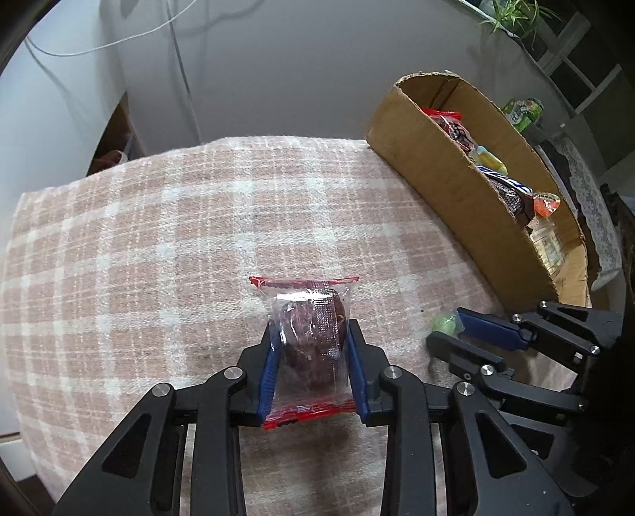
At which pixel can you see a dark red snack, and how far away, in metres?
[309, 337], 0.100 metres

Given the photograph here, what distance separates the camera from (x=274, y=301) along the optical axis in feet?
0.35

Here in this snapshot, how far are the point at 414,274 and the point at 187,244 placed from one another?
5.58 inches

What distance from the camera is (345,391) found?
0.339 feet

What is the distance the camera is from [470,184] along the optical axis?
0.12 meters

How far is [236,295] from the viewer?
0.12m

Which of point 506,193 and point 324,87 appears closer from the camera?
point 506,193

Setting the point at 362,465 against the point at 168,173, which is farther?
the point at 168,173

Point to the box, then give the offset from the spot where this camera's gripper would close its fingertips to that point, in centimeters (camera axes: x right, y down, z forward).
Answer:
(445, 191), offset (9.2, -8.5, 1.6)

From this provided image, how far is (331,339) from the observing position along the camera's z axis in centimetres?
10.1

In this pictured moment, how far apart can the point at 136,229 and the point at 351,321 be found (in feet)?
0.45

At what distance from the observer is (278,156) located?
157 mm

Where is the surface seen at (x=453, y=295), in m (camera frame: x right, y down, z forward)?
(0.100, 0.023, 0.154)

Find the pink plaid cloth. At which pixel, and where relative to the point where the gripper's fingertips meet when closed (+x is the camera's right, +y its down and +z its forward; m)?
[179,238], offset (-0.077, -0.049, -0.005)

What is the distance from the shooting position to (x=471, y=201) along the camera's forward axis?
13.1 centimetres

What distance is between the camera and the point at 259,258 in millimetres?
133

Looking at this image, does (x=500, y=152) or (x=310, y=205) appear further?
(x=500, y=152)

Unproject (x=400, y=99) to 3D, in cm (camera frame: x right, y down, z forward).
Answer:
(5.7, -10.7, 12.5)

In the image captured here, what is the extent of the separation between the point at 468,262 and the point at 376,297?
93 millimetres

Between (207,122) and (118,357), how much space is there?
1.930ft
